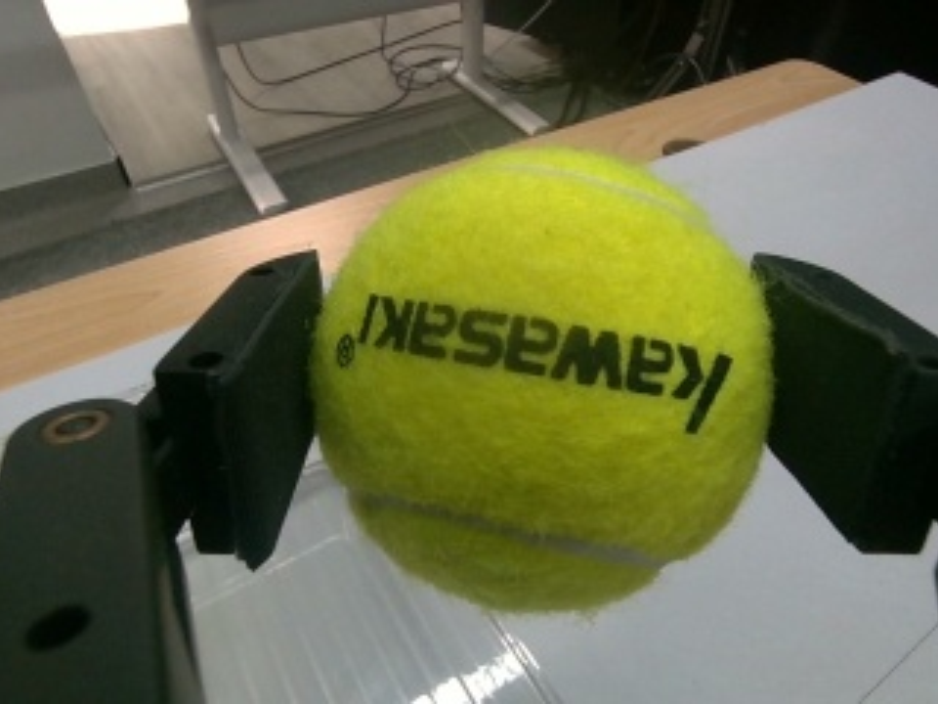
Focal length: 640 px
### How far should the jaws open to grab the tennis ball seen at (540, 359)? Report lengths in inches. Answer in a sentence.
Measured across, the tennis ball seen at (540, 359) comes to 2.6 inches.

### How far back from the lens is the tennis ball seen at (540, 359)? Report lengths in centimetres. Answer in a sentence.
In camera coordinates, the tennis ball seen at (540, 359) has a depth of 8.1 centimetres.

